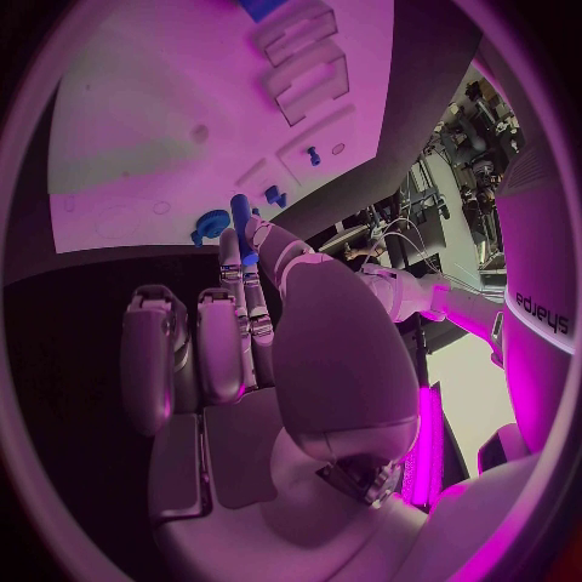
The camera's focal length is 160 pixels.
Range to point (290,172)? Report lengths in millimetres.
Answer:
235
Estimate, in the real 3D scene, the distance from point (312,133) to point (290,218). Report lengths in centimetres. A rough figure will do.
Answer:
27
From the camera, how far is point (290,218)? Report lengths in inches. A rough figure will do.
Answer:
17
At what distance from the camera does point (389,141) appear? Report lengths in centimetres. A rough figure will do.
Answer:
23
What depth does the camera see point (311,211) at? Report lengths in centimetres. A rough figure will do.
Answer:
46
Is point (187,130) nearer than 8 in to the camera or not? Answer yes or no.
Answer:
Yes.
